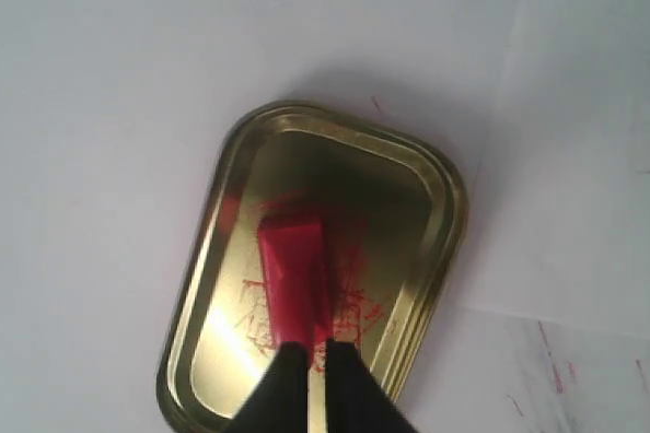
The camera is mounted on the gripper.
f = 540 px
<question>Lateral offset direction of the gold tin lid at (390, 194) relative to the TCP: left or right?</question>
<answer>Hmm, right.</answer>
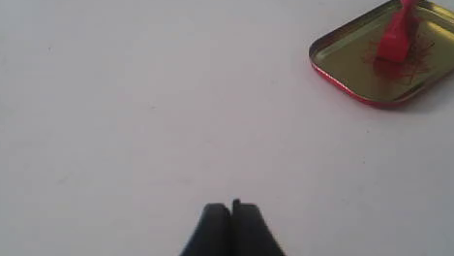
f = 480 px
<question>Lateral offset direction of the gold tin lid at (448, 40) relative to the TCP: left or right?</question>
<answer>Hmm, right.</answer>
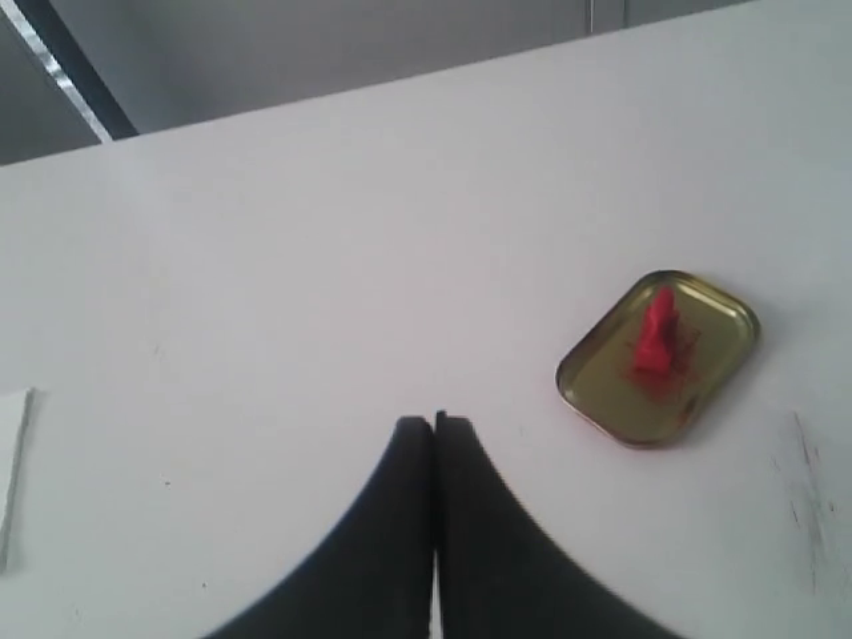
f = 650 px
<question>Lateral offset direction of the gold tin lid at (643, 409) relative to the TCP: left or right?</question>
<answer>Hmm, right.</answer>
